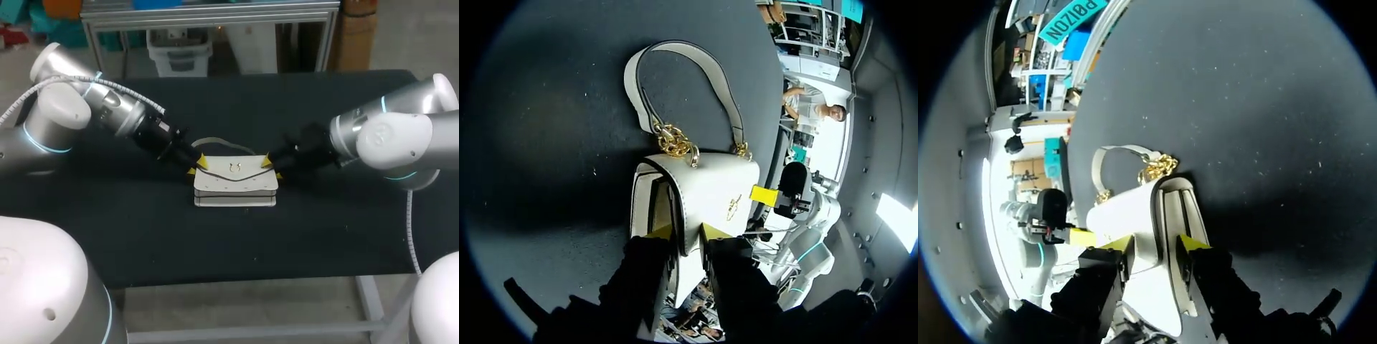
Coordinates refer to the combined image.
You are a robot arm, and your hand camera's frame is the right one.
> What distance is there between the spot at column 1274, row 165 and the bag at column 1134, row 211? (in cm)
10.3
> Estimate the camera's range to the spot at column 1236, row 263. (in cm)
9.2
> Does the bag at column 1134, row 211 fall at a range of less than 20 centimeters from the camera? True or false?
True.
